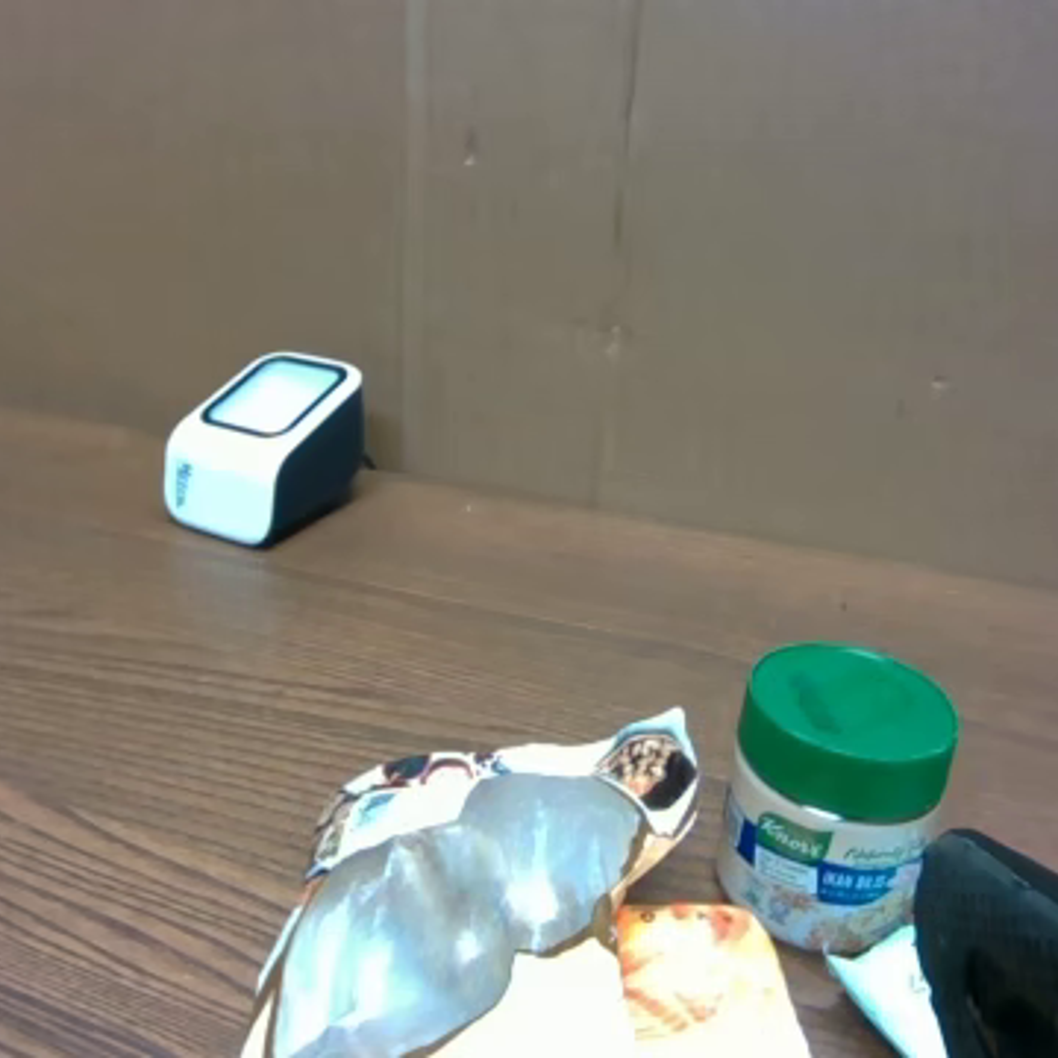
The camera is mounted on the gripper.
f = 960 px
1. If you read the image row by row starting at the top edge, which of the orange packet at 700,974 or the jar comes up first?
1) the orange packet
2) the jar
2
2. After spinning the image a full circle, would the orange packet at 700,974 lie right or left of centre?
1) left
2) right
2
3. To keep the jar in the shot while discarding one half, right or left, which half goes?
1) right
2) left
2
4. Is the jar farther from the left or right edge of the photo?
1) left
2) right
1
